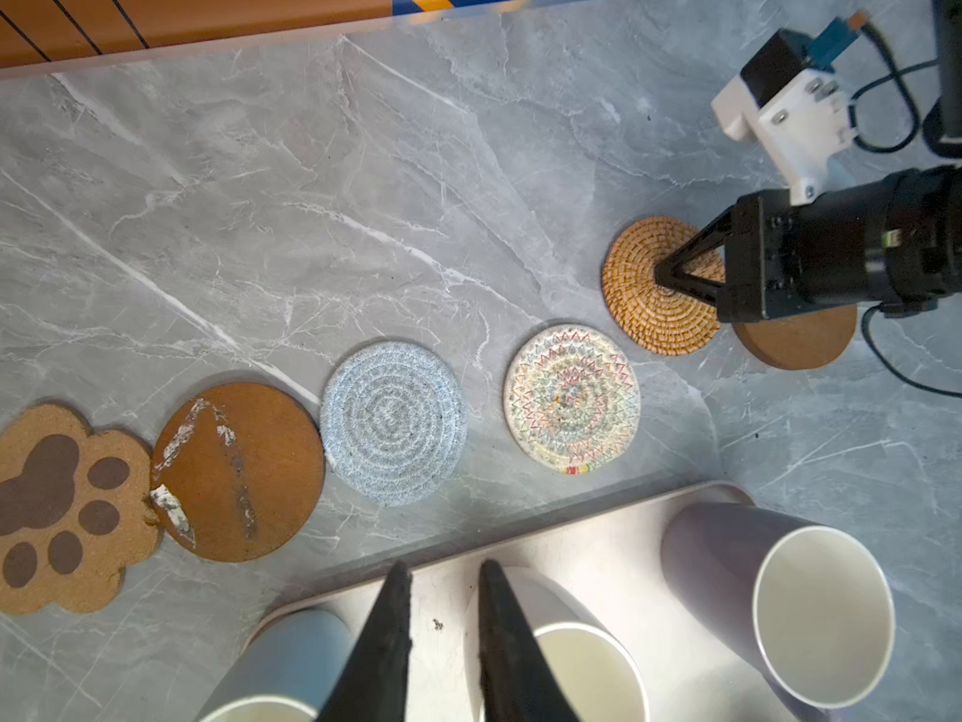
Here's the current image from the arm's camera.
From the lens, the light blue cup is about 17.9 cm away.
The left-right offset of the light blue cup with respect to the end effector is 7.3 cm left.
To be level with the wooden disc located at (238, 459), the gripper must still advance 15.2 cm.
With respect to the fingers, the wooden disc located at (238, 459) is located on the left.
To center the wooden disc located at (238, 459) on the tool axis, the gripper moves 13.5 cm left and 9.2 cm down.
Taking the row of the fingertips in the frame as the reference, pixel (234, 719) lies below it.
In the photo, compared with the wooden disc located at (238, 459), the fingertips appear lower.
